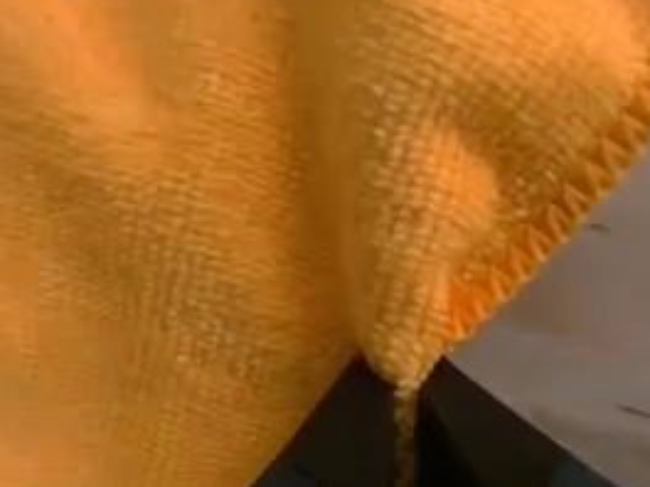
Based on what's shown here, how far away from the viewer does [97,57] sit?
12.0cm

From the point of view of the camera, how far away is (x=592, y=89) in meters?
0.109

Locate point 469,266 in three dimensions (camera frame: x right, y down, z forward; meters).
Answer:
(0.020, 0.003, 0.110)

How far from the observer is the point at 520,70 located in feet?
0.348

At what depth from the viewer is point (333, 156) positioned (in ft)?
0.376

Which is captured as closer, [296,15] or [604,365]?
[296,15]

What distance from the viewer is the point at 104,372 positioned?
0.419 feet

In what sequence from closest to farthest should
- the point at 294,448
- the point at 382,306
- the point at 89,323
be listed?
1. the point at 294,448
2. the point at 382,306
3. the point at 89,323

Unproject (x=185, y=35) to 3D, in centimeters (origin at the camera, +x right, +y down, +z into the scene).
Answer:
(-2.1, -3.1, 12.1)

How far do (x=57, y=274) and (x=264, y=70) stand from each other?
45 millimetres

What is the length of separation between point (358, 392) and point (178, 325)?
0.043m

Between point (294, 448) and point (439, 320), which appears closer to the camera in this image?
point (294, 448)

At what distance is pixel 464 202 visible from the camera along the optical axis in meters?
0.109

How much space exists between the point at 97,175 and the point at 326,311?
4.0 cm

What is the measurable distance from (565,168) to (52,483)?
9.5 cm

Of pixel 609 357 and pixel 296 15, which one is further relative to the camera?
pixel 609 357

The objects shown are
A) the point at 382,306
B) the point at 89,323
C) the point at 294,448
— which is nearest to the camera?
the point at 294,448

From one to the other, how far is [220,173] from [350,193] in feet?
0.073

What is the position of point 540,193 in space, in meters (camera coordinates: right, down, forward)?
(0.030, -0.007, 0.112)

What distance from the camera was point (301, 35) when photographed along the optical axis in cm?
11.7

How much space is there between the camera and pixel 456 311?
0.109 m

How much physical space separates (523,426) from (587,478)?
0.012 metres

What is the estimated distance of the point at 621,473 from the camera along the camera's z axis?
14.4 centimetres
